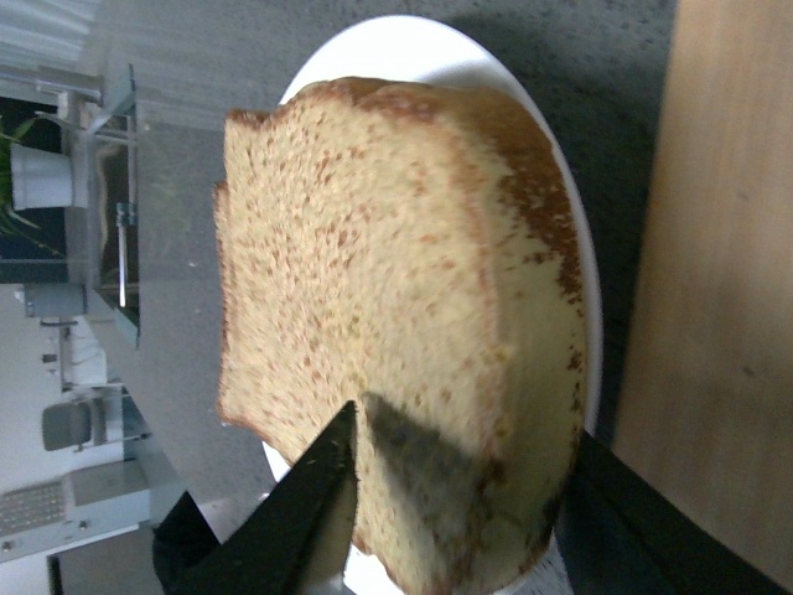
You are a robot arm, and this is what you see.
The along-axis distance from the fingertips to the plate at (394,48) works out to 6.7 centimetres.
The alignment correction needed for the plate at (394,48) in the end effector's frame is 0.9 centimetres to the left and 6.3 centimetres up.
